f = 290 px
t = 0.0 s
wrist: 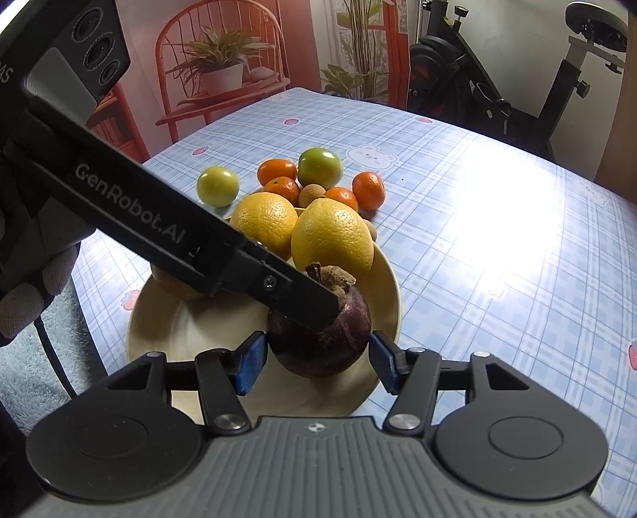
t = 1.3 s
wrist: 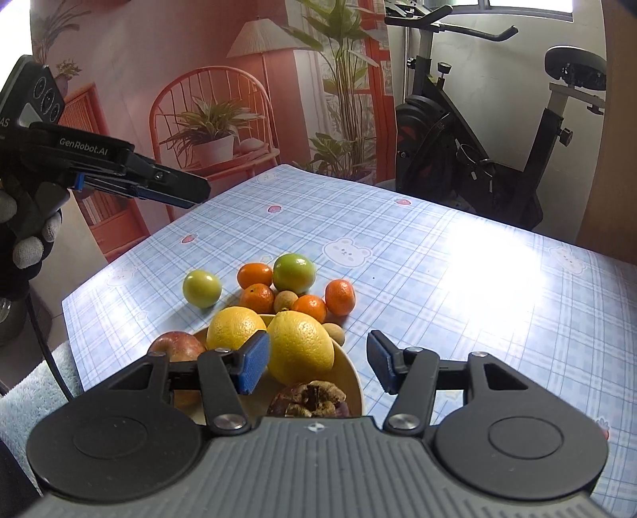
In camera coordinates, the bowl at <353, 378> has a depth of 0.22 m.
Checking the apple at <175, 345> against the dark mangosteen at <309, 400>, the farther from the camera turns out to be the apple.
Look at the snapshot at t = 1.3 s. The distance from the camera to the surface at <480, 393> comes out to 0.06 m.
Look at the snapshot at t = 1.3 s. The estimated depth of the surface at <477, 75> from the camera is 1.00 m.
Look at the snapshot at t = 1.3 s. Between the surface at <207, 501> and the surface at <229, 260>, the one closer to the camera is the surface at <207, 501>.
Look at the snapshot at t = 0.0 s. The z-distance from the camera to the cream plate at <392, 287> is 0.19 m.
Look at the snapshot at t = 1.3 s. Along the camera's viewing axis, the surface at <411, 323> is 0.29 m out.
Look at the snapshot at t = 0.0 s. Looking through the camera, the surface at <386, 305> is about 0.19 m away.
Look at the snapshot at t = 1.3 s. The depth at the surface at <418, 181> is 1.27 m.
